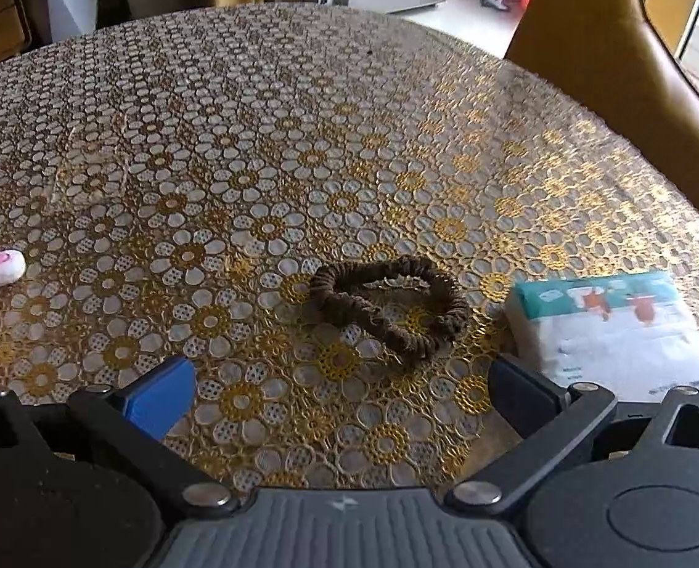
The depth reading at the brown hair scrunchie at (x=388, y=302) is 23.7 centimetres.
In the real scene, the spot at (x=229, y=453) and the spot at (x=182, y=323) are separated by 7.2 centimetres, point to point.
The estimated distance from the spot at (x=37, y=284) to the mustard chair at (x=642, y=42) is 72.8 centimetres.
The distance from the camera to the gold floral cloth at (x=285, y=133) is 31.6 centimetres.
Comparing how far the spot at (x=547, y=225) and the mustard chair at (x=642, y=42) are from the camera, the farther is the mustard chair at (x=642, y=42).
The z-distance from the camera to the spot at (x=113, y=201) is 26.9 centimetres.
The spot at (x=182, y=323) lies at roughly 22.3 centimetres from the camera.
